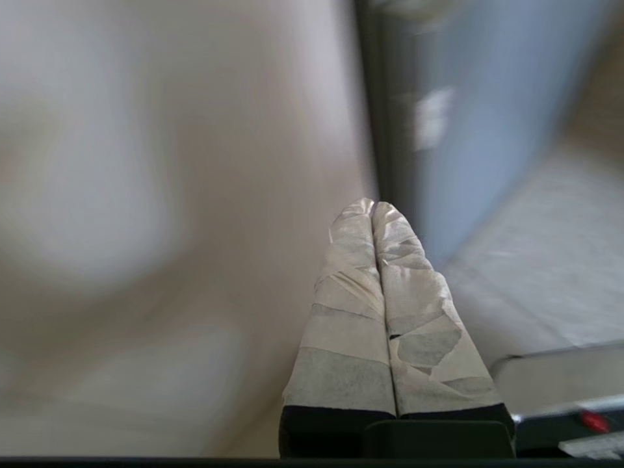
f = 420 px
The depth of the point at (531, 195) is 118.9 cm.
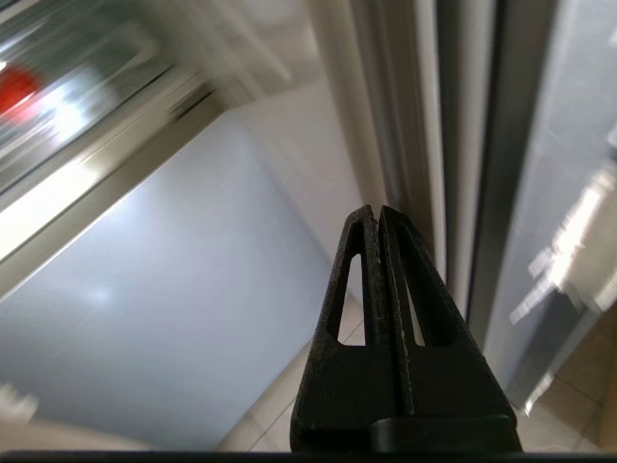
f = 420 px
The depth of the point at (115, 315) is 68.8 cm.
